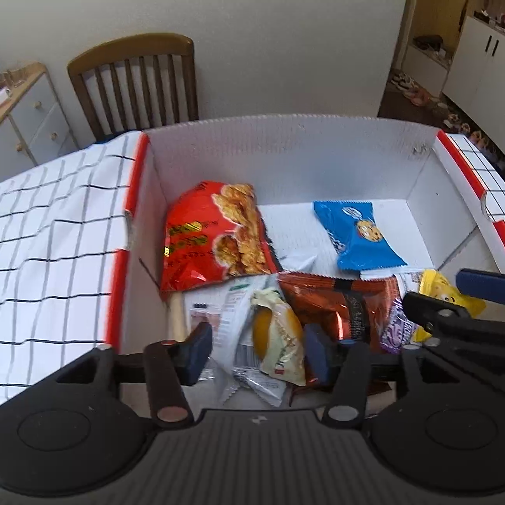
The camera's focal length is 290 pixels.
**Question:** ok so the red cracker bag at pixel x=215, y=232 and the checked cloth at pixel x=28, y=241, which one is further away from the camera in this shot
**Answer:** I'd go with the checked cloth.

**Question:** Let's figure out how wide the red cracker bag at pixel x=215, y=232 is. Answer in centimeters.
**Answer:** Around 8.4 cm across.

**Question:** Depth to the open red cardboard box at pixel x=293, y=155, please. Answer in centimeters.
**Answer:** Roughly 25.4 cm from the viewpoint.

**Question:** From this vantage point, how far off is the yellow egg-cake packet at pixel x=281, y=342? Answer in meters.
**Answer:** About 0.177 m.

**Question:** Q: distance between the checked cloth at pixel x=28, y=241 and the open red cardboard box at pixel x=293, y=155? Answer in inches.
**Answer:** Just about 13.0 in.

